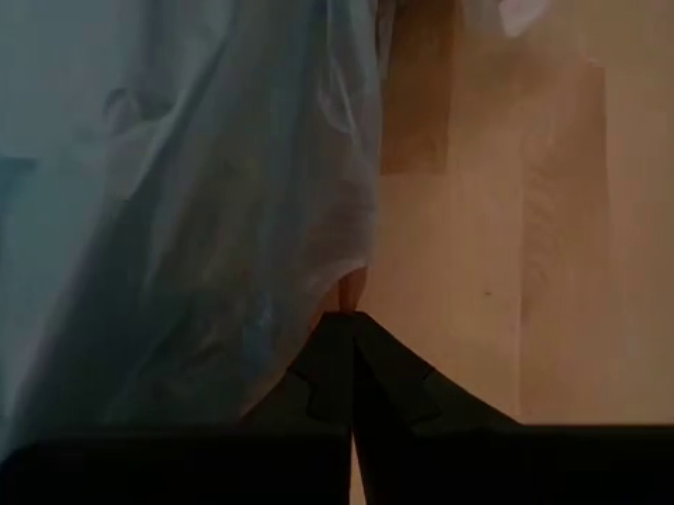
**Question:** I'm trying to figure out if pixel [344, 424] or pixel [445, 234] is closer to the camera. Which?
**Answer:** Pixel [344, 424]

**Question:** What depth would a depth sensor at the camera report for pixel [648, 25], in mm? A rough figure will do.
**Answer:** Approx. 272 millimeters

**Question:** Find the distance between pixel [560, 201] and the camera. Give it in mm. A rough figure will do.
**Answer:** Approx. 262 millimeters

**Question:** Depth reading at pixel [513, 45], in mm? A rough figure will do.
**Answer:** Approx. 286 millimeters

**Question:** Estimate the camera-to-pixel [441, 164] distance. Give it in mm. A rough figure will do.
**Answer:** Approx. 280 millimeters

